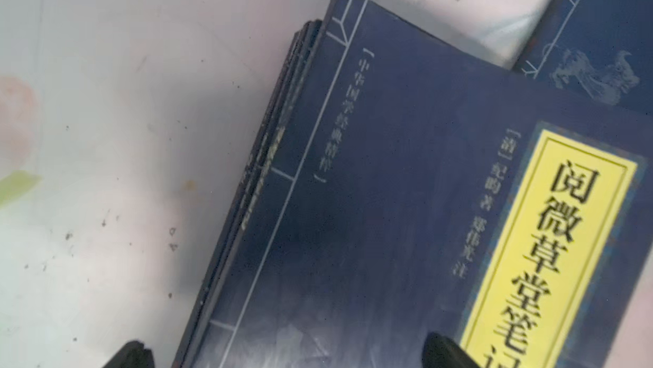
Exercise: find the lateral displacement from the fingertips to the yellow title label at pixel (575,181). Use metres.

0.10 to the right

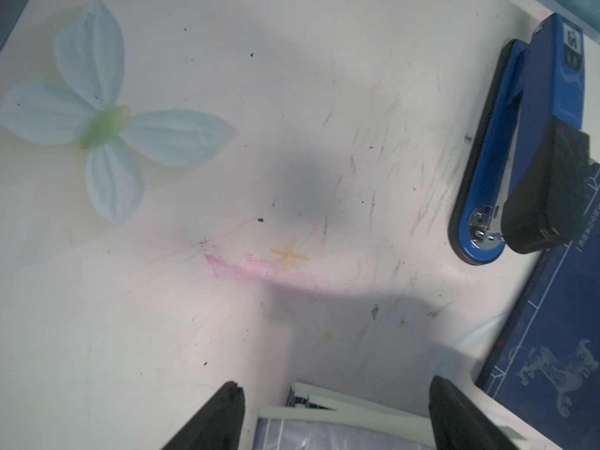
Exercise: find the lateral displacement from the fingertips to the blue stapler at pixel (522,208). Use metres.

0.10 to the right

